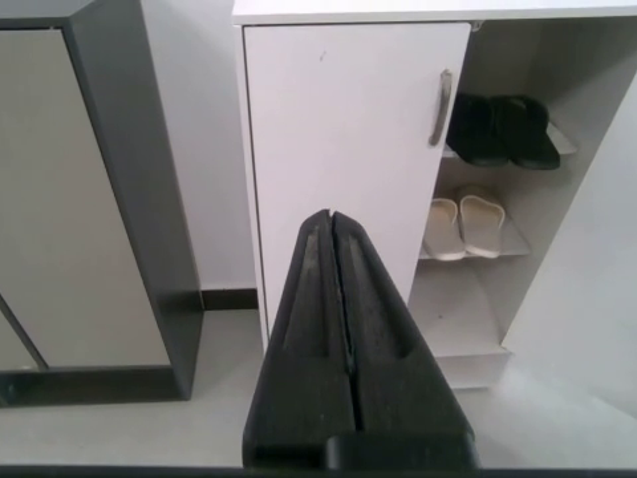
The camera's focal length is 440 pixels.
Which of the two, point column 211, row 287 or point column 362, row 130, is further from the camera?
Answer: point column 211, row 287
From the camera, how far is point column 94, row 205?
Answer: about 55.7 cm
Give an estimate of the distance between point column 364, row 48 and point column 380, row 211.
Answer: about 21.7 cm
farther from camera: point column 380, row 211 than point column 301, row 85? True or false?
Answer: true
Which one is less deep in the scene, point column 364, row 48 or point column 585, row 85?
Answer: point column 364, row 48
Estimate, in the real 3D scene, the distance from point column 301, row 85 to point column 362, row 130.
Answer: about 9.1 cm
